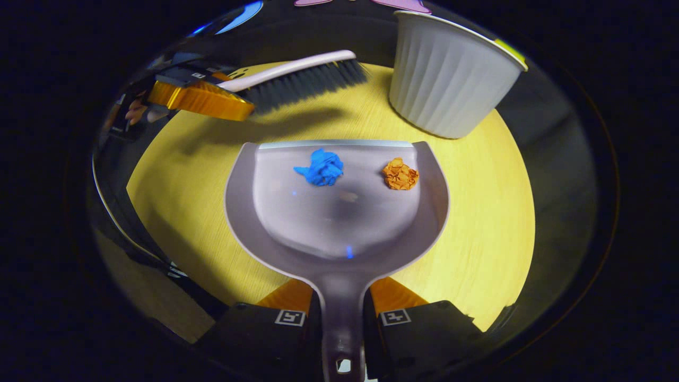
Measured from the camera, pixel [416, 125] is 23cm away.
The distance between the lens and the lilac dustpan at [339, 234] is 17cm.
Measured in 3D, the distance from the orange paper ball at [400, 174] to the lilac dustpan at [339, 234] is 10cm.
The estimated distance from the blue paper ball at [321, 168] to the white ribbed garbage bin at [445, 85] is 20cm.
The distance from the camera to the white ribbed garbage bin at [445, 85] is 13cm.
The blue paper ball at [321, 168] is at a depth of 18cm.
